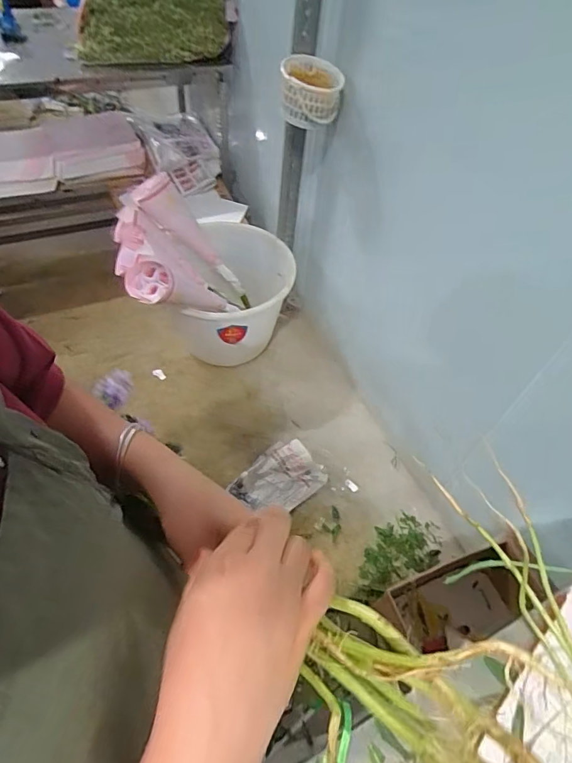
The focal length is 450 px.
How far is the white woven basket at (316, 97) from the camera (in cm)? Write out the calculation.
Edge pixels: (309, 55), (309, 130)
True size ≈ 21.1 cm
Size in pixels = 130 - 55 = 75 px
Depth = focal length · true size / size in pixels = 450 · 21.1 / 75 = 126.6 cm
